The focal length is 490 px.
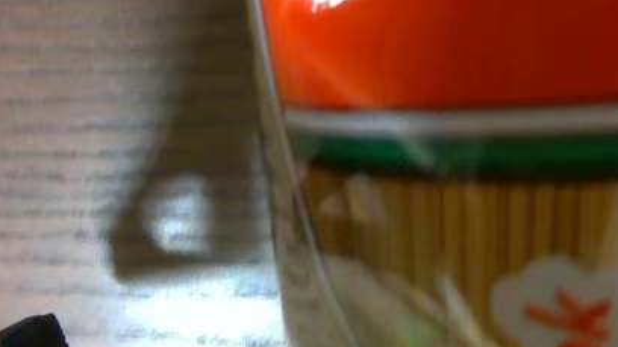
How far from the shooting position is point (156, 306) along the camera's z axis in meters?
0.124

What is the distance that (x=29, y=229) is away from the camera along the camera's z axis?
0.399ft

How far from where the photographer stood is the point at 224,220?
11.5 centimetres

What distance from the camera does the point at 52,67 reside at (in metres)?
0.108

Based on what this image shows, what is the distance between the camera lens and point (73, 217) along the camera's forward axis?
119mm

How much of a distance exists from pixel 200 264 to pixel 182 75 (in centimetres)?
4.4

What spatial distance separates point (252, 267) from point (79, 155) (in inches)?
1.81

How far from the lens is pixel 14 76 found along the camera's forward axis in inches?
4.33

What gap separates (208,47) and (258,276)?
5.3 centimetres

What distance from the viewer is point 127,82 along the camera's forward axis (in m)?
0.107

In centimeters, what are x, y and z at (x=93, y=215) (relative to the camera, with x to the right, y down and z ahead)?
(-4.9, 1.0, 11.9)

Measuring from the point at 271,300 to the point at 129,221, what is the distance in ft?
0.124

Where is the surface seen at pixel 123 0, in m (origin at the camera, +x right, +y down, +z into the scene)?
(-0.037, -0.035, 0.102)

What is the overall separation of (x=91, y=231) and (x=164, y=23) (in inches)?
2.04

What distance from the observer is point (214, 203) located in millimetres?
114

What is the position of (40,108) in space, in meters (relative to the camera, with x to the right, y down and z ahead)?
(-0.058, -0.014, 0.112)

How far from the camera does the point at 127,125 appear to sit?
111mm

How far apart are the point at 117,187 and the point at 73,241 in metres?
0.019
